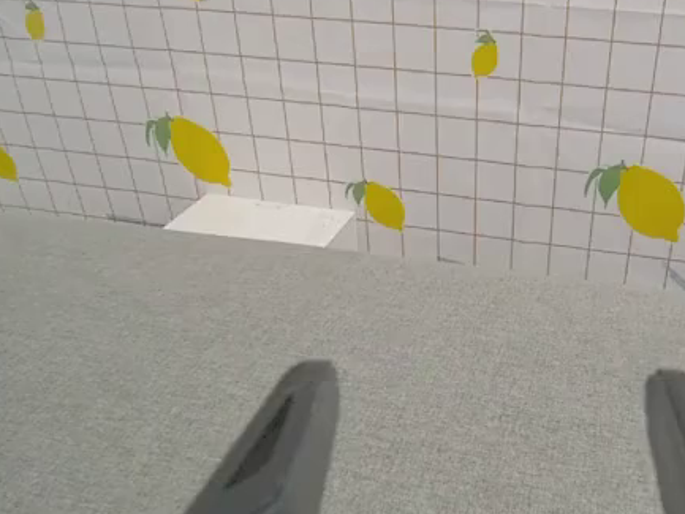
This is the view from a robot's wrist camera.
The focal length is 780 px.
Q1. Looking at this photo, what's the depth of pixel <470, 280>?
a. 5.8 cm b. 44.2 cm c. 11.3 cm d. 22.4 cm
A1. b. 44.2 cm

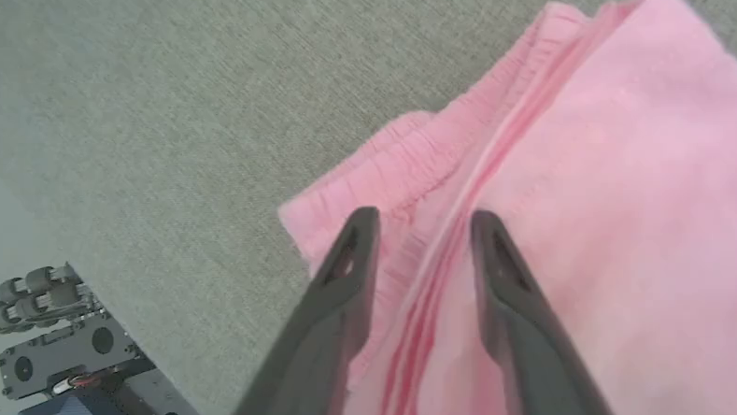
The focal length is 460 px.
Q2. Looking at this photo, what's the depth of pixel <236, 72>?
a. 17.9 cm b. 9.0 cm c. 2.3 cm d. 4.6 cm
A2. a. 17.9 cm

